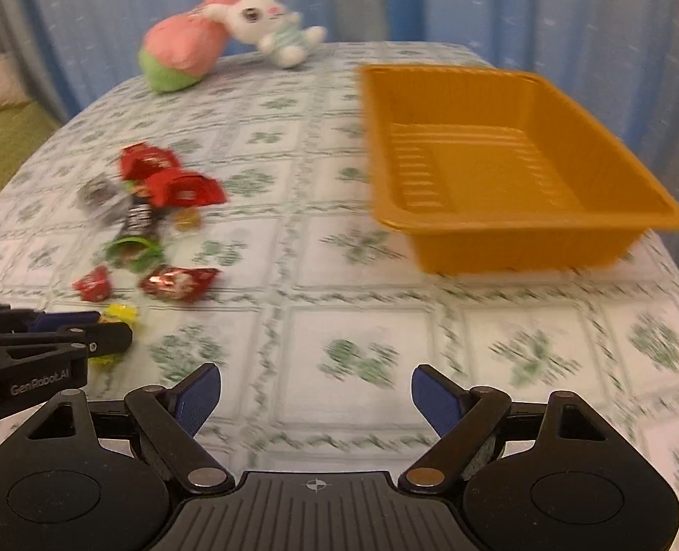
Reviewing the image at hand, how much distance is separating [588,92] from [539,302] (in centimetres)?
75.9

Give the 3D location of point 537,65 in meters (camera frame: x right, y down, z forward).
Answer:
(0.460, -0.477, 0.664)

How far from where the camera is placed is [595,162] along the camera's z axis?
0.247 meters

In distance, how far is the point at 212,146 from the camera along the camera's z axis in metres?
0.369

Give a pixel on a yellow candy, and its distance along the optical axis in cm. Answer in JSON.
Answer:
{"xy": [119, 313], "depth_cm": 20.6}

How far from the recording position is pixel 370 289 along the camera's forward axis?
0.222 m

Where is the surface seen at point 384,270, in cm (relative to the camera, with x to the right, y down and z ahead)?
(2.8, -0.3, 23.1)

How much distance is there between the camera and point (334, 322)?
207 mm

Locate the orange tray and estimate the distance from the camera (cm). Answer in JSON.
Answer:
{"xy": [506, 230], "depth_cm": 16.5}

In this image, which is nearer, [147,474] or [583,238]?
[147,474]

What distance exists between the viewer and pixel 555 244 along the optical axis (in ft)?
0.611

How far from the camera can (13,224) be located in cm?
32.0

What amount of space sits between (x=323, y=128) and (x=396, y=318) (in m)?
0.247

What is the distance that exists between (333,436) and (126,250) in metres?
0.201

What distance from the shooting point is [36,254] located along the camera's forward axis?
276 millimetres

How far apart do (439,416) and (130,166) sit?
34.4cm

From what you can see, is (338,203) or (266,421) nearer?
(266,421)

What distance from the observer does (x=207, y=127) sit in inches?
15.85

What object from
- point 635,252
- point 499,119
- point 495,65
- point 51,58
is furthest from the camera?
point 51,58
